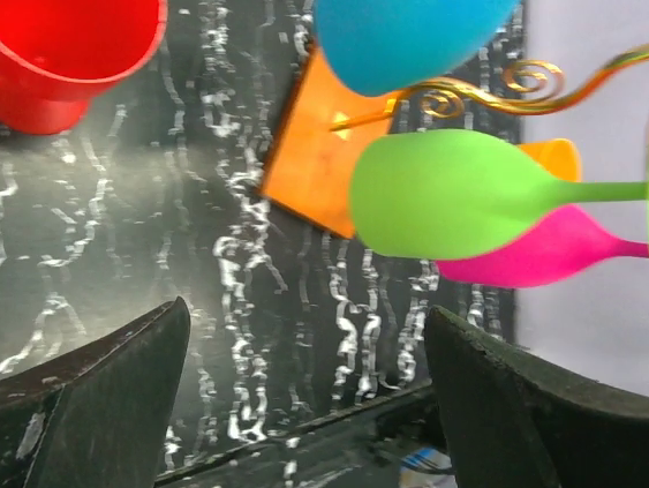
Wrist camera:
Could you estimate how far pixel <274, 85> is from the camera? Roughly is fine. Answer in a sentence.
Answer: The camera is separated from pixel <274, 85> by 0.45 m.
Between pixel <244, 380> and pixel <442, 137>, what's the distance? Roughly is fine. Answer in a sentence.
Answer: Pixel <244, 380> and pixel <442, 137> are 0.31 m apart.
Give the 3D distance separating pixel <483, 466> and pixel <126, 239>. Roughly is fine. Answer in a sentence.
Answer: Pixel <126, 239> lies at a distance from pixel <483, 466> of about 0.34 m.
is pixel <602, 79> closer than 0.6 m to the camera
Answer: Yes.
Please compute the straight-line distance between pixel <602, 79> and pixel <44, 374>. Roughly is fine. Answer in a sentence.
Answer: As the crow flies, pixel <602, 79> to pixel <44, 374> is 0.32 m.
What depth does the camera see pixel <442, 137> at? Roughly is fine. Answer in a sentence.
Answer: Pixel <442, 137> appears at a camera distance of 0.25 m.
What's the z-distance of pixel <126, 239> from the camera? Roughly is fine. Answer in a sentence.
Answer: Pixel <126, 239> sits 0.37 m from the camera.
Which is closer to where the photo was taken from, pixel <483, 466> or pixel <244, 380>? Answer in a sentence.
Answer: Comparing how far pixel <483, 466> and pixel <244, 380> are from the camera, the nearer is pixel <483, 466>.
